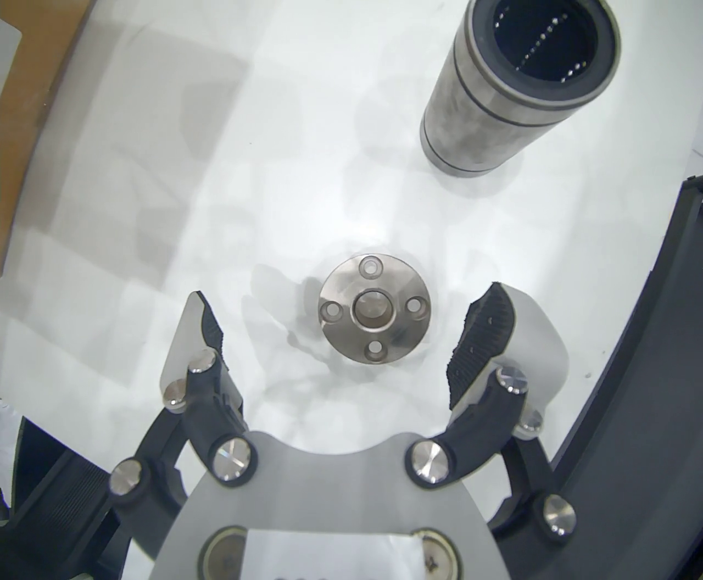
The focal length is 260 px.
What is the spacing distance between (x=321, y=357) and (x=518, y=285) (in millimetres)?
124

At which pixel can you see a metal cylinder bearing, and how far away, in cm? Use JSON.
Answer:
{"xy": [515, 82], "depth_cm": 7.3}

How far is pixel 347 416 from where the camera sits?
161 mm

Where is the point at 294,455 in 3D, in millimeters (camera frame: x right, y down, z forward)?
(-11, 41, 61)

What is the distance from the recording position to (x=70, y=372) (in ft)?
0.581

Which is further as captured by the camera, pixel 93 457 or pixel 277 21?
pixel 93 457

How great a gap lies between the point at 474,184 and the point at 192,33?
0.196 metres

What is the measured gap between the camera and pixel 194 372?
8.0 centimetres

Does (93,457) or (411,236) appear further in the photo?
(93,457)

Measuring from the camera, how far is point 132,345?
0.559 ft

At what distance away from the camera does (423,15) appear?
139 millimetres

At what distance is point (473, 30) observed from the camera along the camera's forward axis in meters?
0.073

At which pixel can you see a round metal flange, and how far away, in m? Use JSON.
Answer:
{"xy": [375, 314], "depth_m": 0.129}

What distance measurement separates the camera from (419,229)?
0.489ft

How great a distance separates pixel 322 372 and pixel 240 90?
6.97 inches

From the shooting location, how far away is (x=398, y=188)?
14.8 cm

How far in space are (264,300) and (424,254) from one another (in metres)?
0.099

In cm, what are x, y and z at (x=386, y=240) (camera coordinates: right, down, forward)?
(2.6, -2.3, 15.1)
